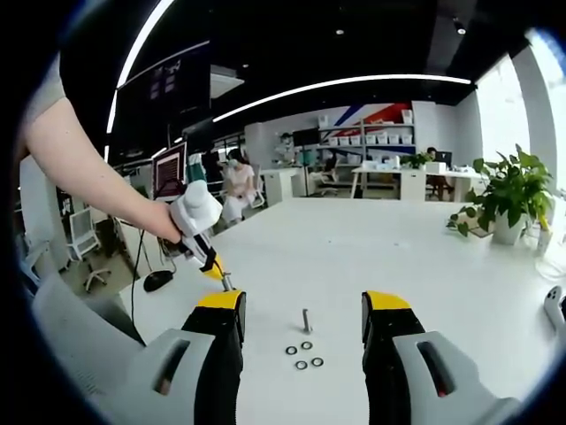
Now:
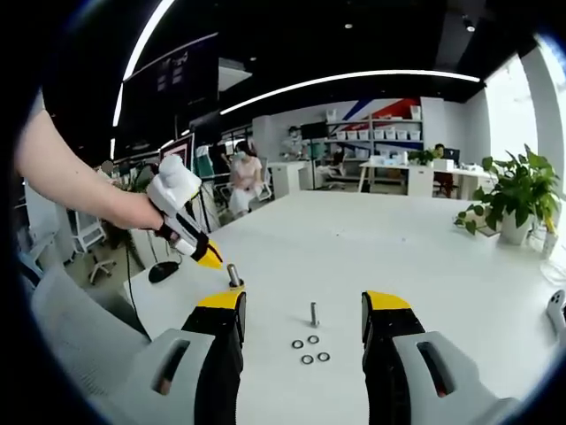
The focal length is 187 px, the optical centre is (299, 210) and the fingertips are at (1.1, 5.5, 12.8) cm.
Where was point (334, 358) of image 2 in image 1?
[328, 363]
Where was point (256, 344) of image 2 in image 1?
[253, 351]
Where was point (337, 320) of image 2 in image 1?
[330, 326]
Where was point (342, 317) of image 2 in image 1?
[335, 322]
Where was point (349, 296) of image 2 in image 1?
[342, 301]
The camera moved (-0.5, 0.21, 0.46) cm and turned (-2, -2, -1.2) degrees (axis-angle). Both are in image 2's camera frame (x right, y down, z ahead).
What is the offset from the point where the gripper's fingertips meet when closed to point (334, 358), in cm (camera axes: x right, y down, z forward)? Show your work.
In image 1: (328, 363)
Lens distortion: too large to triangulate
Depth ≈ 21.3 cm
Right of the camera ≈ 5.3 cm
Down from the camera ≈ 22.4 cm
From the fingertips = (right, down, depth) - fingertips = (5.3, 22.4, 21.3) - (1.1, 5.5, 12.8) = (4.2, 16.9, 8.5) cm
Between the fingers? no
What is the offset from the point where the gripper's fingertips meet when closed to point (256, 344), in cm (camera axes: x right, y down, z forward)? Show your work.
In image 1: (253, 351)
Lens distortion: too large to triangulate
Depth ≈ 24.6 cm
Right of the camera ≈ -7.1 cm
Down from the camera ≈ 22.3 cm
From the fingertips = (right, down, depth) - fingertips = (-7.1, 22.3, 24.6) - (1.1, 5.5, 12.8) = (-8.2, 16.8, 11.8) cm
Between the fingers? no
